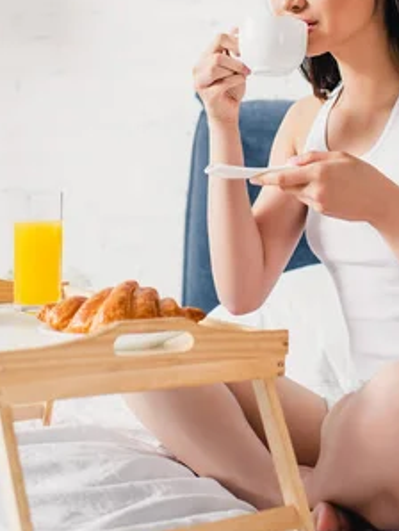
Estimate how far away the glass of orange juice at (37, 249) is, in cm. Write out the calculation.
Edges: (37, 190), (37, 308)
True size: about 16.5 cm
Size in pixels = 308 - 190 = 118 px
Focal length: about 1220 px
Distance from the camera = focal length * true size / size in pixels = 1220 * 16.5 / 118 = 170.6 cm
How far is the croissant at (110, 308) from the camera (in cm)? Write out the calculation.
Edges: (46, 326), (200, 310)
True size: about 17.2 cm
Size in pixels = sqrt((200 - 46)^2 + (326 - 310)^2) = 155 px
Distance from the camera = focal length * true size / size in pixels = 1220 * 17.2 / 155 = 135.4 cm
